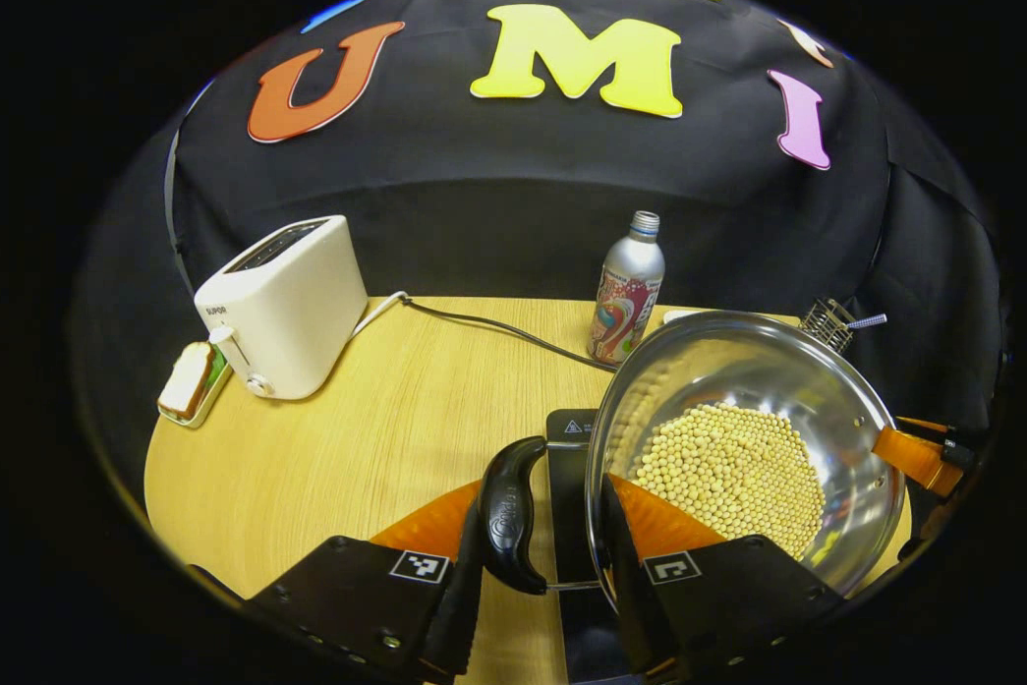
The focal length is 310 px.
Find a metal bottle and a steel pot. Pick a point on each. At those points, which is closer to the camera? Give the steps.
Metal bottle: at (626, 289), depth ~ 27.5 cm
Steel pot: at (766, 372), depth ~ 21.3 cm
Depths: 21.3 < 27.5
Answer: steel pot
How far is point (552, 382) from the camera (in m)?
0.318
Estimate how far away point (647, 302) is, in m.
0.287
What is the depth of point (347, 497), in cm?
18.7
